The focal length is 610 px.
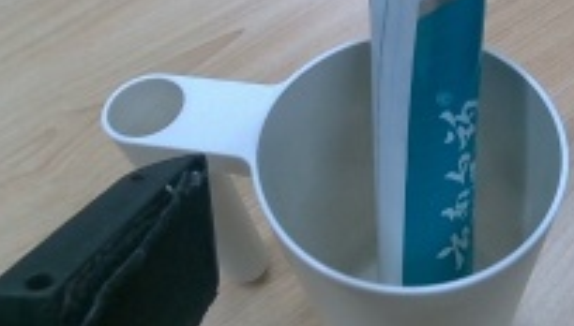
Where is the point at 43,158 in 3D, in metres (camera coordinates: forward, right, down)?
(0.295, -0.104, -0.002)

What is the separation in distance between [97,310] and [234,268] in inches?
6.18

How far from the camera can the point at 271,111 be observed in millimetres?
150

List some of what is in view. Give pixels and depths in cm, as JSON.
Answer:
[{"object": "blue-and-white toothpaste tube", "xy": [426, 21], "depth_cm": 12.5}]

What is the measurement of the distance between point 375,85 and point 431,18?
26 millimetres

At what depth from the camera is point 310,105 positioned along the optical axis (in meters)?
0.162

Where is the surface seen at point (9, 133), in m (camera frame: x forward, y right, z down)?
(0.308, -0.123, -0.014)

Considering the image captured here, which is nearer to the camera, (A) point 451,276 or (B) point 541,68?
(A) point 451,276

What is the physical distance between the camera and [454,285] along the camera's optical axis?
12.3 centimetres

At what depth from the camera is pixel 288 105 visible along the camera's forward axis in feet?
0.509

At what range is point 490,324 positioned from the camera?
156mm

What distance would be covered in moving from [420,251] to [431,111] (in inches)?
1.62

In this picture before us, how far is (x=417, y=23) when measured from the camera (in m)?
0.126

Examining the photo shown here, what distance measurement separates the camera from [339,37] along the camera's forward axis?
30.2 cm

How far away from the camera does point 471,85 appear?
133 mm

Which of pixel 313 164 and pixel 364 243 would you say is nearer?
pixel 313 164

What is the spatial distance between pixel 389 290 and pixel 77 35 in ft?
0.868

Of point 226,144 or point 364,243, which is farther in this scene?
point 364,243
